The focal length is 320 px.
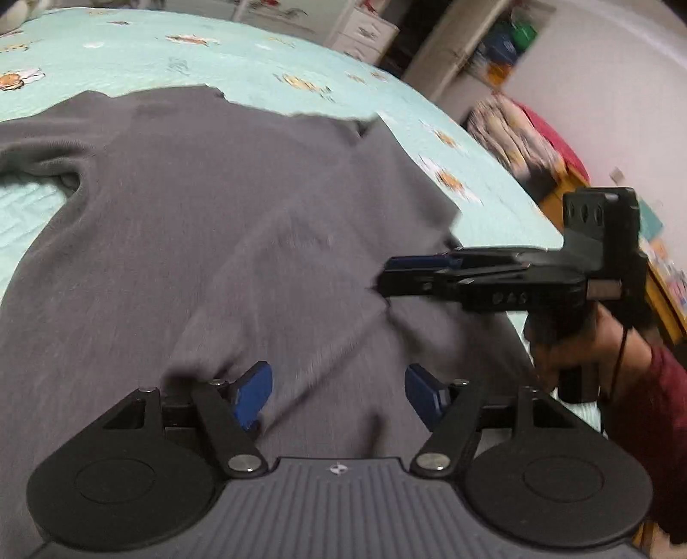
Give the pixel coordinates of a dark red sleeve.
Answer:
[661, 408]

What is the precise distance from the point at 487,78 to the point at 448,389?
120.55 inches

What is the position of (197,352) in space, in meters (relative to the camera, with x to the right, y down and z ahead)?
(-0.068, 0.030, 0.144)

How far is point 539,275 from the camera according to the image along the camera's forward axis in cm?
15.3

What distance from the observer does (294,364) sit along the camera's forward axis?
155 millimetres

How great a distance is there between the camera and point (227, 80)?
414 mm

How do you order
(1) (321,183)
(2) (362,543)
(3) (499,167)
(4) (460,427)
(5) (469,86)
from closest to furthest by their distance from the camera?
(2) (362,543) → (4) (460,427) → (1) (321,183) → (3) (499,167) → (5) (469,86)

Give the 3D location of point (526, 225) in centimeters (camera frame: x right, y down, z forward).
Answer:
(44.2, -15.6, 64.9)

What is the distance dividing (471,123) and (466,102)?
3.430ft

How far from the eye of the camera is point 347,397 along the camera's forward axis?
0.159 metres

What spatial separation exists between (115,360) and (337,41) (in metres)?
2.461

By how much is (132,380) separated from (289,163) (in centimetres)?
24.7

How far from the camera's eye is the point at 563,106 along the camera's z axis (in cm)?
157.8

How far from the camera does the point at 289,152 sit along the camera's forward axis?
0.312m

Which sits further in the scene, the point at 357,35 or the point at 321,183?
the point at 357,35

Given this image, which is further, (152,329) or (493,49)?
(493,49)

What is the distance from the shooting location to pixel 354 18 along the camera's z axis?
1646 mm

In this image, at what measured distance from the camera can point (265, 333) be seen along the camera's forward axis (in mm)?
165
